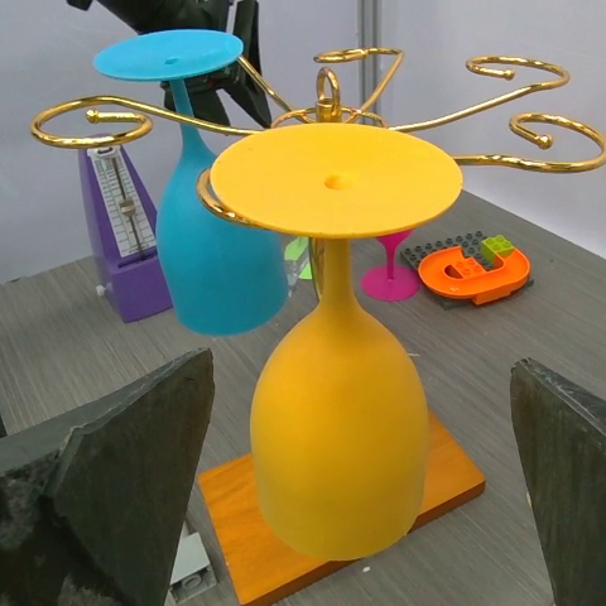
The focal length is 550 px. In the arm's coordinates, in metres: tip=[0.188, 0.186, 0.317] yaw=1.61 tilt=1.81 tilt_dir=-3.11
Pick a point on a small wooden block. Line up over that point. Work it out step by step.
Small wooden block: pixel (269, 568)
Going straight down, the gripper lands: below the picture
Error right in the picture ≈ -0.074 m
Error up in the picture ≈ 0.093 m
Picture right, in the arm's axes = (cos(yaw), sin(yaw)) = (cos(1.61), sin(1.61)) = (-0.039, 0.999)
Picture up, in the arm's axes = (-sin(yaw), cos(yaw)) = (-0.999, -0.039)
Move = error right * picture right + error up * picture up = -0.074 * (-0.039, 0.999) + 0.093 * (-0.999, -0.039) = (-0.090, -0.078) m
Target = tip + move = (0.188, 0.186) + (-0.090, -0.078) = (0.098, 0.108) m
Length of the move = sqrt((-0.090)^2 + (-0.078)^2) = 0.119 m
Lined up before moving (within 0.02 m)? 0.119 >= 0.02, so no
